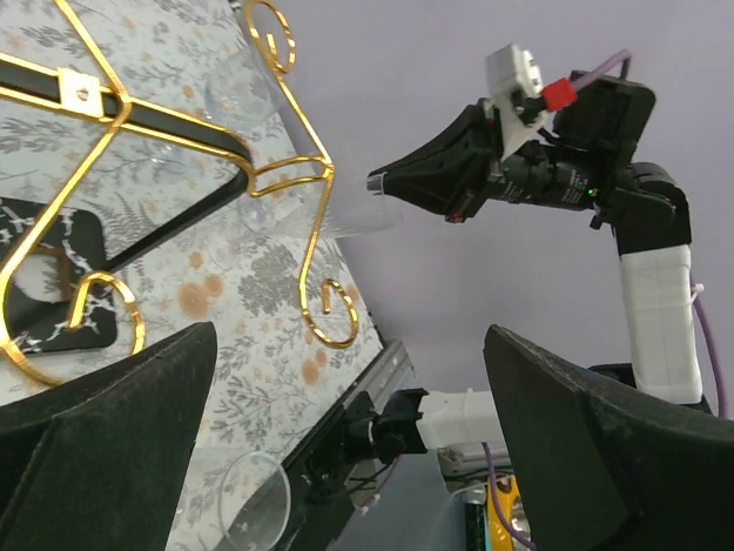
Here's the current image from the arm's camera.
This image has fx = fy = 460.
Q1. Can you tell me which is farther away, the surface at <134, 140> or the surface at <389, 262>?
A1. The surface at <389, 262>.

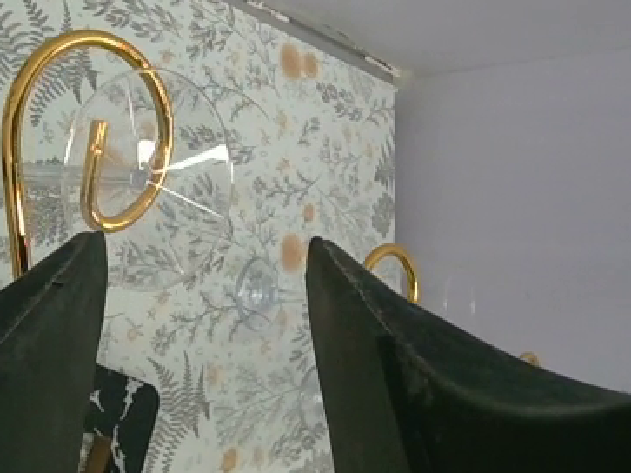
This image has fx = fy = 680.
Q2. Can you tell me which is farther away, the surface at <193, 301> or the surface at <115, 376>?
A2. The surface at <193, 301>.

